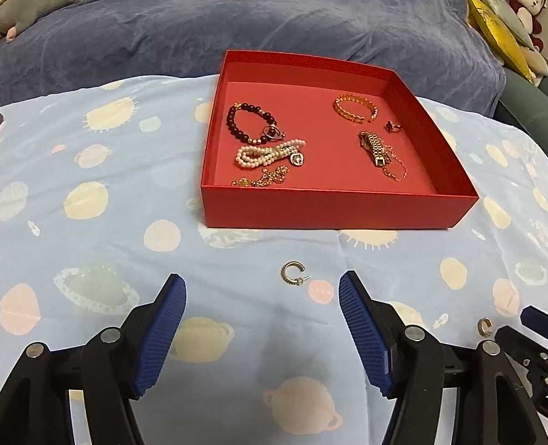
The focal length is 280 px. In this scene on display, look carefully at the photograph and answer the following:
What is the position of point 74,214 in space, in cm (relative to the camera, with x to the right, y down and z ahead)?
(-17.4, -0.5, 20.3)

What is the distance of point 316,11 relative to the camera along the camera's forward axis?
66.6cm

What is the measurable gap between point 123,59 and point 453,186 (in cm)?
83.6

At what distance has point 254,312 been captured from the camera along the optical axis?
18.5cm

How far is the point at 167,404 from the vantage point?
0.139 metres

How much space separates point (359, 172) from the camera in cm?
27.6

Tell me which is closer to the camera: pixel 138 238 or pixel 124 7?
pixel 138 238

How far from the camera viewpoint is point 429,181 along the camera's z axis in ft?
0.928

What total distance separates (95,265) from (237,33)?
28.09 inches

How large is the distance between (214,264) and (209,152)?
88mm

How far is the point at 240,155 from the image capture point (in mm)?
253

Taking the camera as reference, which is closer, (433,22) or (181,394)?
(181,394)

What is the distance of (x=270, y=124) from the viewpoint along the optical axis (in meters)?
0.302

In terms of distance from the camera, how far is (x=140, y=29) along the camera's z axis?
0.581 m

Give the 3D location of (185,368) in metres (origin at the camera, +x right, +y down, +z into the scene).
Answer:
(-0.055, 0.093, 0.156)

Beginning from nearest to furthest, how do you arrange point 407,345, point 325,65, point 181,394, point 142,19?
point 407,345 → point 181,394 → point 325,65 → point 142,19

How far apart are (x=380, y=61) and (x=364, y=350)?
89.4 centimetres

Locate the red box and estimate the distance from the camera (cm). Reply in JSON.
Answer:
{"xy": [334, 207], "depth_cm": 20.6}
